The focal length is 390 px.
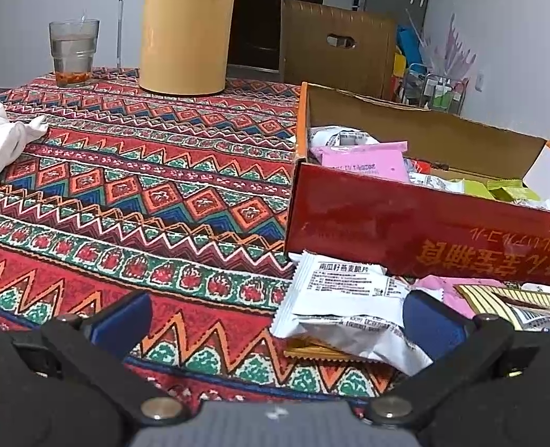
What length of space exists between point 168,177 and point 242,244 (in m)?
0.111

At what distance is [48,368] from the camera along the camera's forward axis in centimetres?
8.3

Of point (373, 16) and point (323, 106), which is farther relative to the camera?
point (373, 16)

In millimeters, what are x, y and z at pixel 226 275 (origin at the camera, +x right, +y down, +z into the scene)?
(-29, 32, 236)

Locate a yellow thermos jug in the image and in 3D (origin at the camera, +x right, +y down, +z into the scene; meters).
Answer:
(189,2), at (-0.121, -0.307, 0.481)

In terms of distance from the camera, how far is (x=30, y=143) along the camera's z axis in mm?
350

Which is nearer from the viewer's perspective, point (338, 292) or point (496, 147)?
point (338, 292)

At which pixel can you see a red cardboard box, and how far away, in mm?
[442,234], 233 mm

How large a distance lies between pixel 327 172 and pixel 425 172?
0.552ft

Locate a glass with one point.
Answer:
(74,52)

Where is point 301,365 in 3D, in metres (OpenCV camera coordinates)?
(0.013, 0.070, 0.186)

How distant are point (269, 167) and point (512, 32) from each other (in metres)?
1.697

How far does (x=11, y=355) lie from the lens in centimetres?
7.0

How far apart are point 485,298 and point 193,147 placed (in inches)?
11.96

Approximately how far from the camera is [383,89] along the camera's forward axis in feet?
3.895

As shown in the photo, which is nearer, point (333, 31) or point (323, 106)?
point (323, 106)

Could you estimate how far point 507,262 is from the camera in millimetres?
242

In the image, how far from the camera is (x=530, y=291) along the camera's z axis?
0.216 m

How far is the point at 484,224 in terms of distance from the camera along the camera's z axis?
0.740 ft

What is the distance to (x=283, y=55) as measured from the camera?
1088 millimetres
